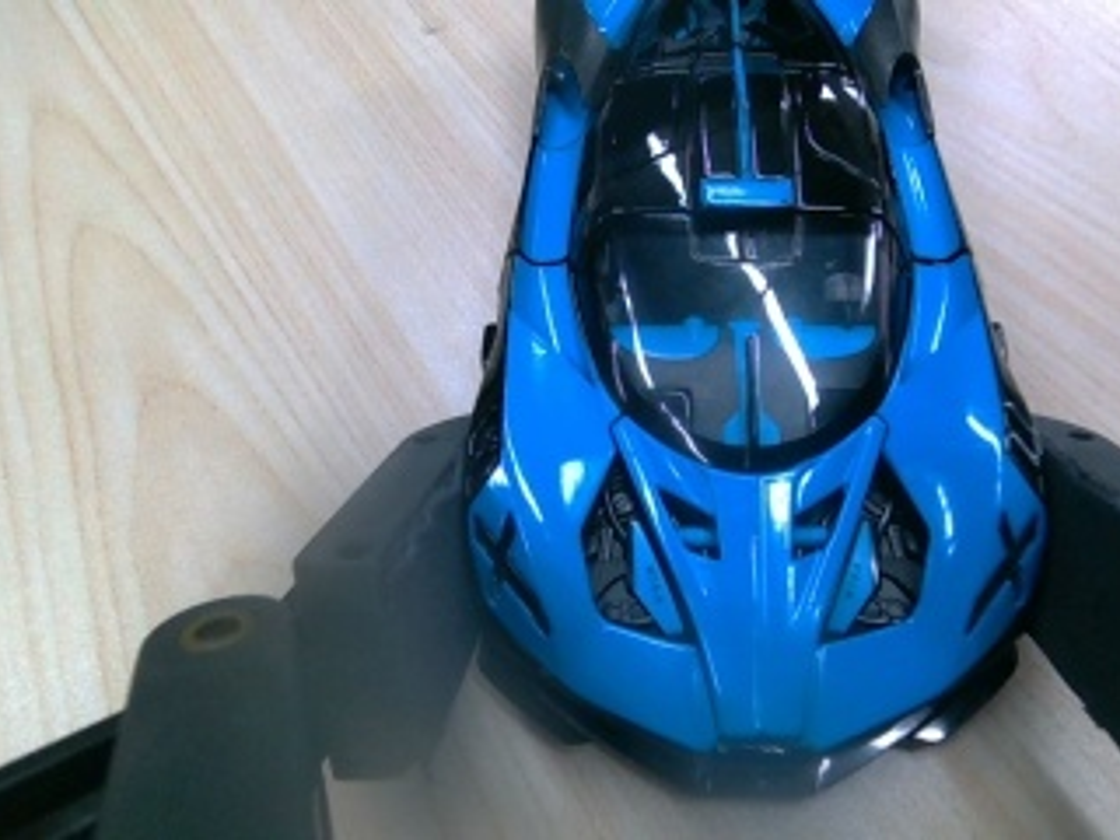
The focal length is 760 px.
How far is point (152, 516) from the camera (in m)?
0.111
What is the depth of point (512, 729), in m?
0.094
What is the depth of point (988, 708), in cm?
9.4
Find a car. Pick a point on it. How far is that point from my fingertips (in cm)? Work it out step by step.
Where the fingertips would meet: at (734, 463), depth ≈ 11.2 cm
Car: at (754, 509), depth ≈ 8.5 cm
Forward = object depth - fingertip depth = 8.5 - 11.2 = -2.7 cm
Right of the fingertips ≈ 0.0 cm
Down from the fingertips ≈ 0.4 cm
Distance = √(forward² + right² + down²) = √((-2.7)² + 0.0² + 0.4²) = 2.7 cm
